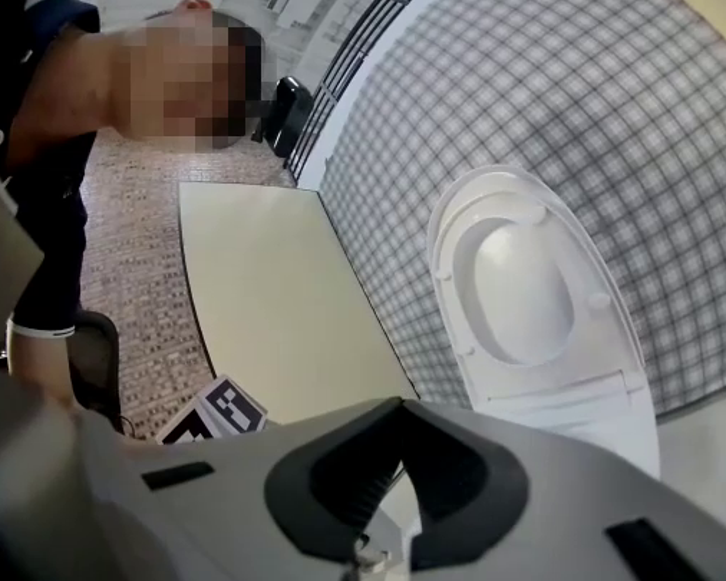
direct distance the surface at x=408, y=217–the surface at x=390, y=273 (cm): 29.8
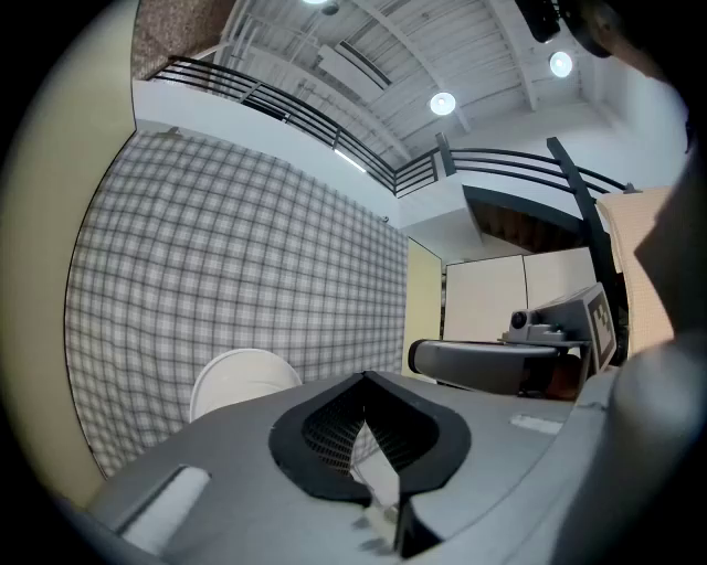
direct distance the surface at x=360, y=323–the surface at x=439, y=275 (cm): 127.1
